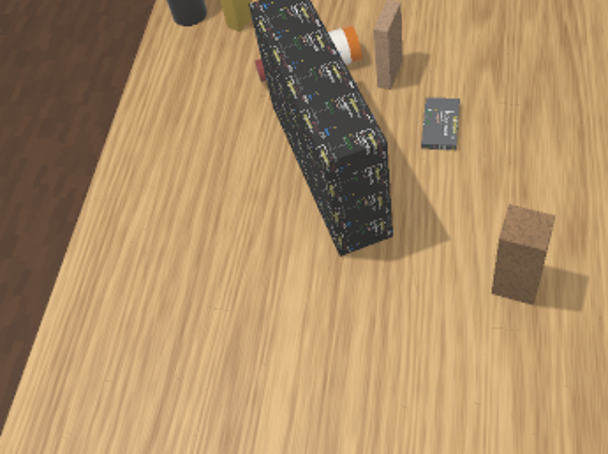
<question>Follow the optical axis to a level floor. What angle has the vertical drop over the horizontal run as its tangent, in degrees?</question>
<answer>57</answer>
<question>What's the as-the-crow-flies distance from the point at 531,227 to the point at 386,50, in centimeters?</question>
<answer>32.4</answer>
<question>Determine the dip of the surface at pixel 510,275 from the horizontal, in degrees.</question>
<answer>90</answer>
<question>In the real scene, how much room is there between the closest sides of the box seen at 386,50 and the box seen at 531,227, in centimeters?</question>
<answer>28.6</answer>
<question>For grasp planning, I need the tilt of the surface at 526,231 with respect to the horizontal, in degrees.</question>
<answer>0</answer>
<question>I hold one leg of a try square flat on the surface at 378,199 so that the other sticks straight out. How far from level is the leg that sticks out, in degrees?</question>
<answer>0</answer>
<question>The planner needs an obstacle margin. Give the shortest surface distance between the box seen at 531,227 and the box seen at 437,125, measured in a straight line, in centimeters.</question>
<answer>16.2</answer>
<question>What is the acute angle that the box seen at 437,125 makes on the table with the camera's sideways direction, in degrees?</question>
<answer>81</answer>
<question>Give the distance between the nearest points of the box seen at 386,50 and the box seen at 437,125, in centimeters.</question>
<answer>5.1</answer>
